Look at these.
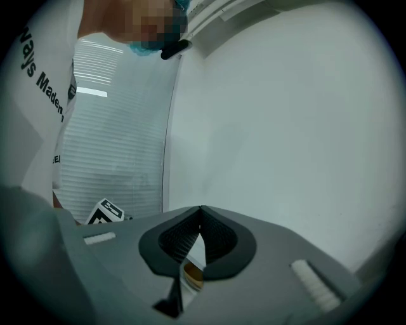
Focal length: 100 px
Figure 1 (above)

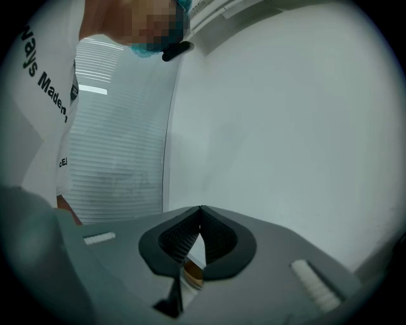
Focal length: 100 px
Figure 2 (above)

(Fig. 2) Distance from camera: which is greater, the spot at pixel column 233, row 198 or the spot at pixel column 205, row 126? spot at pixel column 205, row 126
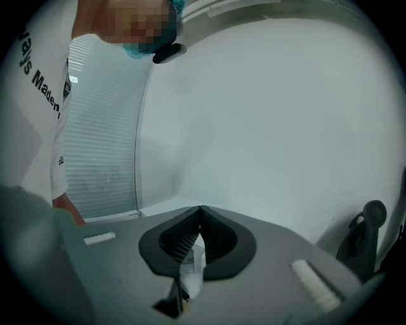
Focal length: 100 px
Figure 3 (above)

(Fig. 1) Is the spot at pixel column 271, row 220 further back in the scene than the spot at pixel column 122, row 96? no
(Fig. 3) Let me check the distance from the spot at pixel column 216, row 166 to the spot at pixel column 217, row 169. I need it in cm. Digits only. 2.1
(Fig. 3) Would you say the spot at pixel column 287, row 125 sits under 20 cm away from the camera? no
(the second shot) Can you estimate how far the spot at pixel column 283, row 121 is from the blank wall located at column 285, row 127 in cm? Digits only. 3.2
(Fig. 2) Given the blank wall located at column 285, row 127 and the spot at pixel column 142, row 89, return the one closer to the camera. blank wall located at column 285, row 127
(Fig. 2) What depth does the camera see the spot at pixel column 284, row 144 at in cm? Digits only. 36.0
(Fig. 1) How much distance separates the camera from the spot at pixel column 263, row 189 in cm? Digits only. 41.4
